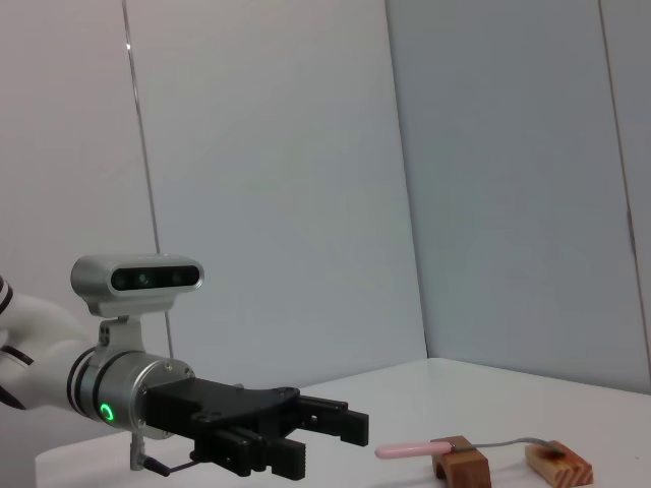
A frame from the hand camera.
### In three-dimensional space, how far apart are pixel (145, 170) and pixel (302, 417), in centimeters? Return JSON.
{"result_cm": 53.4}

### What's the distance from my viewpoint to pixel (362, 139), in centimeters? Return JSON.
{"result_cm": 98.2}

### I'm trying to figure out if pixel (410, 459) or pixel (302, 417) is closer to the camera. Which? Return JSON.
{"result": "pixel (302, 417)"}

### Need depth of pixel (344, 231) from the camera. Measure in centimeters. Return JSON.
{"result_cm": 96.0}

